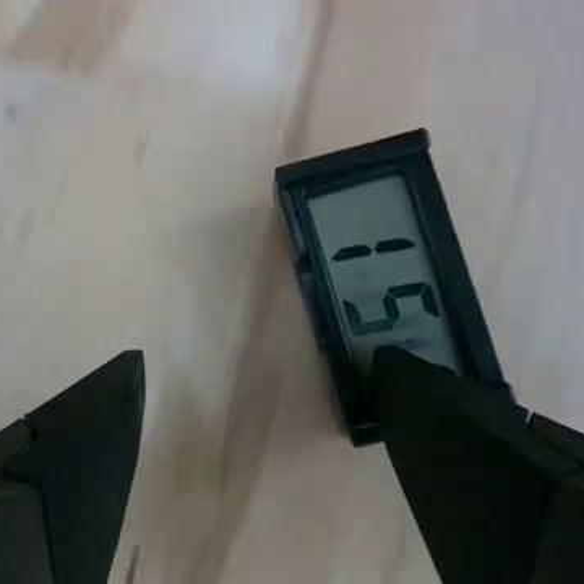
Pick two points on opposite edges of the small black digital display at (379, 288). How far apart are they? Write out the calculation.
Physical span ~ 3.2 cm
Endpoints: (309, 310), (464, 262)
Apparent span = sqrt((464 - 309)**2 + (310 - 262)**2) = 162 px
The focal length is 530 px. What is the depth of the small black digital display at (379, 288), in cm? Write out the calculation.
Distance = focal length * physical span / apparent span = 530 * 3.2 / 162 = 10.5 cm
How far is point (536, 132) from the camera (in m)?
0.13
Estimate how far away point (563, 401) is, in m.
0.12
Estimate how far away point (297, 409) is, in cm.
12.0
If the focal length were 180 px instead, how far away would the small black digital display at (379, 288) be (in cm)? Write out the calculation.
Distance = focal length * physical span / apparent span = 180 * 3.2 / 162 = 3.6 cm
